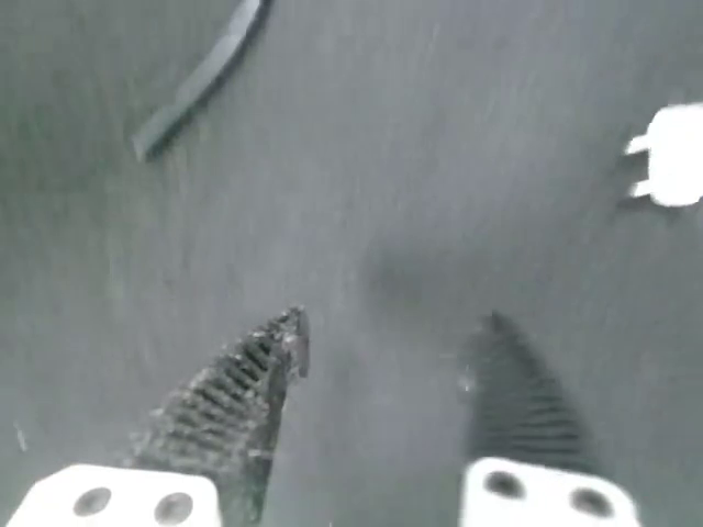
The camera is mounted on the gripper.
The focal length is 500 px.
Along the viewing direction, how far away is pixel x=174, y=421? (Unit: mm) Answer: 89 mm
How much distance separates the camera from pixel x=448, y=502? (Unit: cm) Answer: 17.8 cm
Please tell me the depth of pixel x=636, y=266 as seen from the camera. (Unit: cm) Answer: 15.5 cm
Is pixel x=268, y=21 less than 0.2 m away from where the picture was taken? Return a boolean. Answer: true
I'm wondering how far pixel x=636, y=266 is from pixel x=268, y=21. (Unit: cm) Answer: 13.0 cm
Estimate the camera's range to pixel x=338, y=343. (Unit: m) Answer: 0.157 m
